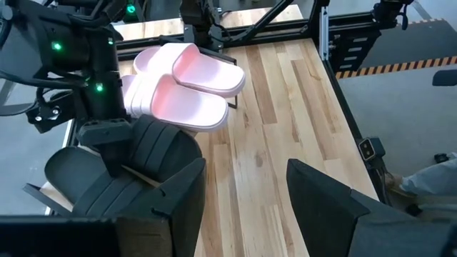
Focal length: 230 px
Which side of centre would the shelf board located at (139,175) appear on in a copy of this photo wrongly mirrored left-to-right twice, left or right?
Left
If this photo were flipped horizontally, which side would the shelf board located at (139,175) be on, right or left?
Right
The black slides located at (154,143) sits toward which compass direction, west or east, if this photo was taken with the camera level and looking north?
West
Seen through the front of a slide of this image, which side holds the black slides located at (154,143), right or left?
Left
